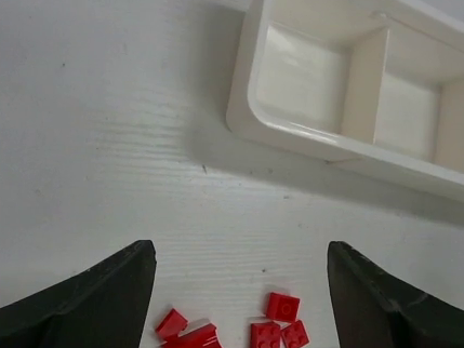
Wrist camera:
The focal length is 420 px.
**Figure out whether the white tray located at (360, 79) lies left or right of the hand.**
right

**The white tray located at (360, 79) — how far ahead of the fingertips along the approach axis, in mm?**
approx. 152 millimetres

